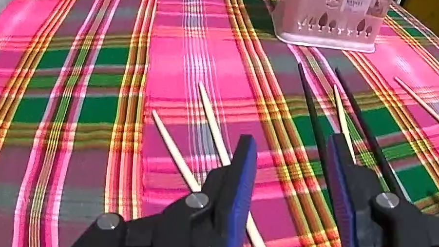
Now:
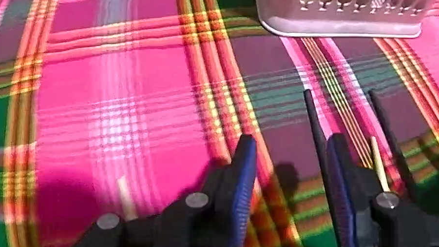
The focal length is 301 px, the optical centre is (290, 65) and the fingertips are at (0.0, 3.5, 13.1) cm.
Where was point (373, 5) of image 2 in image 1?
[339, 28]
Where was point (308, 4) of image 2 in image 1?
[302, 25]
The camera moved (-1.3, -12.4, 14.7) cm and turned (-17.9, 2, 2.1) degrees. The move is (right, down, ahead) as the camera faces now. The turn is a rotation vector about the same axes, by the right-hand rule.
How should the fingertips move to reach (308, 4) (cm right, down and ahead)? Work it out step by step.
Same point in image 1: (302, 25)
Lens distortion: small
With the camera's turn undone = (302, 25) rotated by (17.9, -2, -2.1) degrees = (289, -79)
Parallax in y = -79 - 4 = -83 px
Pixels from centre = -79 - 65 = -144 px
Depth = (focal length * move down - pixels from centre * move ahead) / parallax = (301 * (-12.4) - (-144) * 14.7) / (-83) = (-3732.4 - (-2116.8)) / (-83) = -1615.6 / (-83) = 19.5 cm
Right of the camera = (x - centre x) * depth / focal length = (308 - 290) * 19.5 / 301 = 1.2 cm
Down from the camera = (y - centre y) * depth / focal length = (4 - 65) * 19.5 / 301 = -4.0 cm
From the fingertips = (right, down, depth) - fingertips = (1.2, -4.0, 19.5) - (0.0, 3.5, 13.1) = (1.2, -7.5, 6.4) cm
Would closing now pinch that exact spot? no
